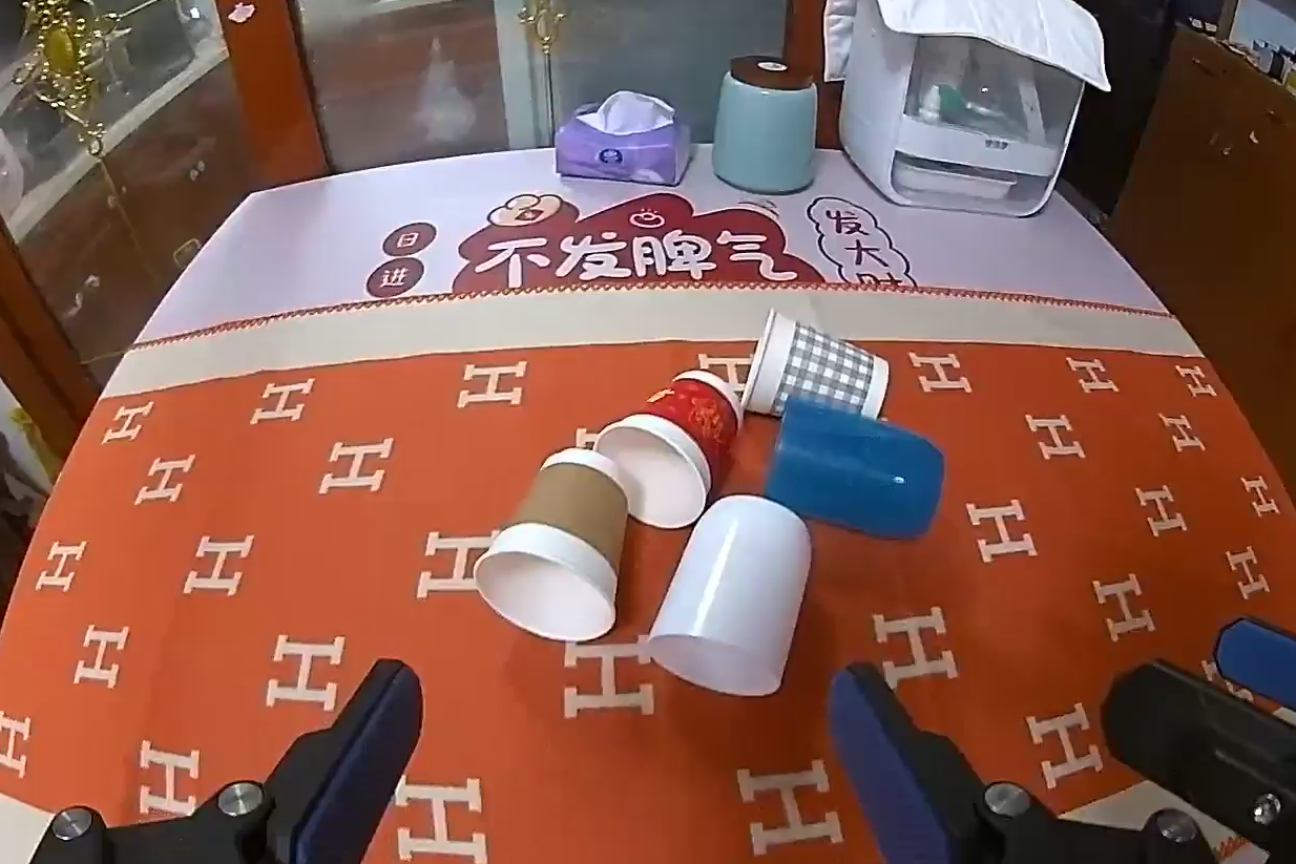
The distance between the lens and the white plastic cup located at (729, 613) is 30.0 cm.
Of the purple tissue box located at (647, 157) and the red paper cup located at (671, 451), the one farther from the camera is the purple tissue box.
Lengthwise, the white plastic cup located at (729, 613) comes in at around 10.5 cm.
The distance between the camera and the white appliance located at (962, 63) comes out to 51.8 cm.
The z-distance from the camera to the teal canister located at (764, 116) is 57.8 cm.
